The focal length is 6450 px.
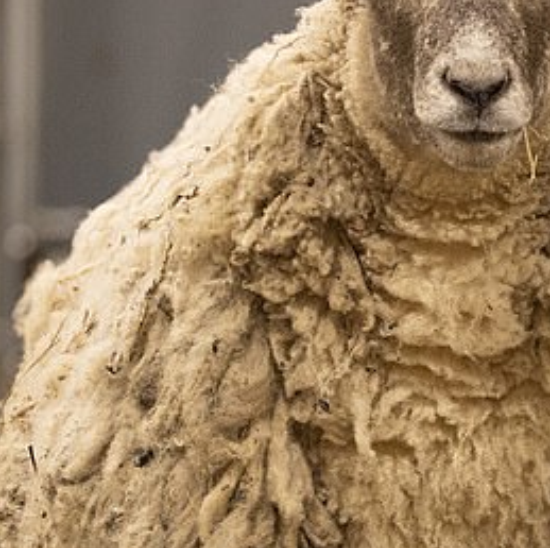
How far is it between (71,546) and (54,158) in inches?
733

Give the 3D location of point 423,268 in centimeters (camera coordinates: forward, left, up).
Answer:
(980, -23, 1)

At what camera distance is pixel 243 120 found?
33.2 feet

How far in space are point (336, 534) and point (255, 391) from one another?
9.8 inches

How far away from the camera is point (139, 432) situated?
31.9ft

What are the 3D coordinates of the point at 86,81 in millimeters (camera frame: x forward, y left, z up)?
(28477, 833, 847)

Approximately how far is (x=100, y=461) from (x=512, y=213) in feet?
2.41

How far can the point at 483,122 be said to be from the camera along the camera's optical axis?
30.7 ft

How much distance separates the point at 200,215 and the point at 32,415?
717 mm

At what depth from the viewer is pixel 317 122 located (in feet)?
32.8

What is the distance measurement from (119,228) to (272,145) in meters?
0.88

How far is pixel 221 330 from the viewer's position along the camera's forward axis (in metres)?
9.76

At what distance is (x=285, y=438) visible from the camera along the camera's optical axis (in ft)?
31.8

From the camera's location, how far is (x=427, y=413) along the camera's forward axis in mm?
9683

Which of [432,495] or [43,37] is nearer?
[432,495]

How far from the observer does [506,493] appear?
9.68 m

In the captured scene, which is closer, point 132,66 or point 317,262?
point 317,262

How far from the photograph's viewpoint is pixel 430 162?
9746 mm

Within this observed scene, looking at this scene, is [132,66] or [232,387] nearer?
[232,387]

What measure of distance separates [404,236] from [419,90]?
43cm

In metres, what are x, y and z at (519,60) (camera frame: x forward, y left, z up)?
(9.53, -0.36, 0.32)
